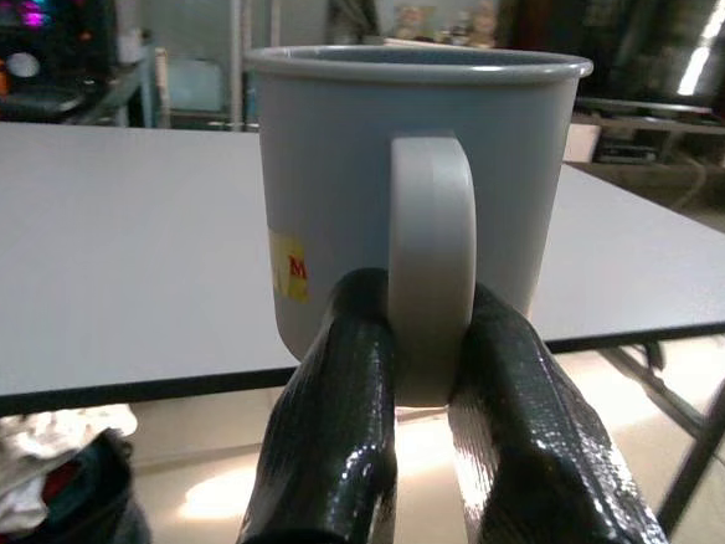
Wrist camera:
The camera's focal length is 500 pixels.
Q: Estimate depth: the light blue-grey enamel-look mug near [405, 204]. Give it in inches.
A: That's 2.9 in.
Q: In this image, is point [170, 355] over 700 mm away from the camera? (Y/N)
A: N
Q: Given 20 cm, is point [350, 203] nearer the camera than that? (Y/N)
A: Y
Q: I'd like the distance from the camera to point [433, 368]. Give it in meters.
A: 0.079 m or so.
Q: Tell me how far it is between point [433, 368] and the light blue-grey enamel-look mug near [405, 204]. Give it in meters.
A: approx 0.026 m
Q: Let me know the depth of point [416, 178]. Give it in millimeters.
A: About 77 mm from the camera.
